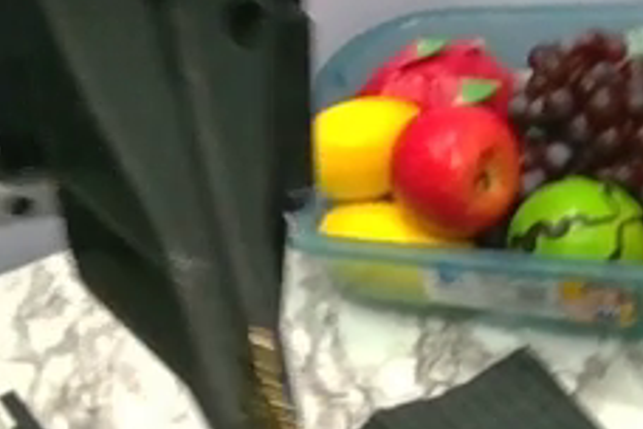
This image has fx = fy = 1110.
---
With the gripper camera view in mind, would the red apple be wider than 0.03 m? Yes
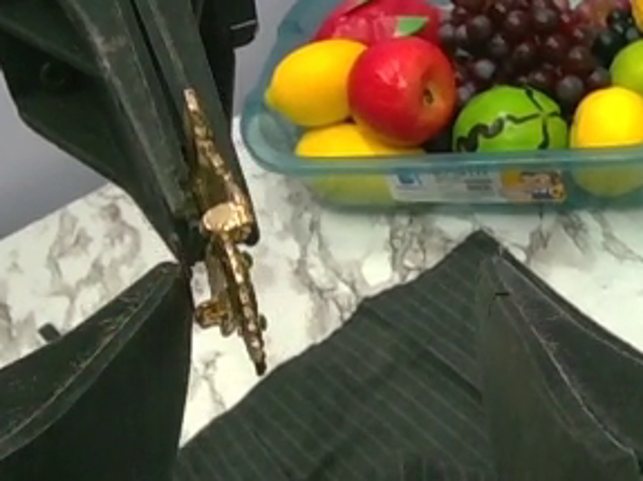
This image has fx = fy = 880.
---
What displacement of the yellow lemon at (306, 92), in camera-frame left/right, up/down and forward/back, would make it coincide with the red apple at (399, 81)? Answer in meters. 0.070 m right, 0.003 m up and 0.053 m back
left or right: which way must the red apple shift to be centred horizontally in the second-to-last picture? Left
